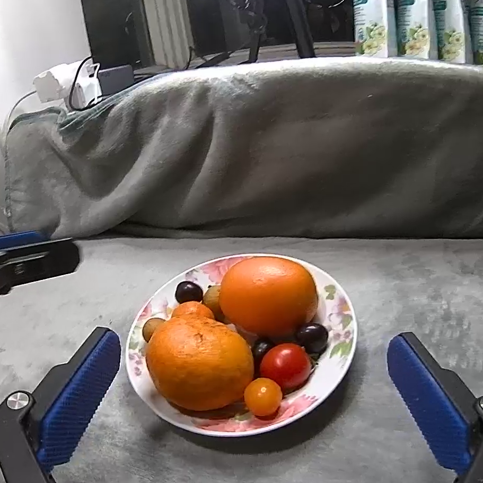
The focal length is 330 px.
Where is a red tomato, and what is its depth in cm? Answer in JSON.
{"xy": [285, 363], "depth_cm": 20.2}
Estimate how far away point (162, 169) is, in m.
0.363
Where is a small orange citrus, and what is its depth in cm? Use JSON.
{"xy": [268, 297], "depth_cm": 22.8}
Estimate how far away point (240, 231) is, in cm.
40.5
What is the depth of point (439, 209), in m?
0.317
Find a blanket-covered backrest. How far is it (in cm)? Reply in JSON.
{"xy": [315, 148], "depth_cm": 31.9}
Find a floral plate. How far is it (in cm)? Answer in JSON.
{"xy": [232, 421], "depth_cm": 18.4}
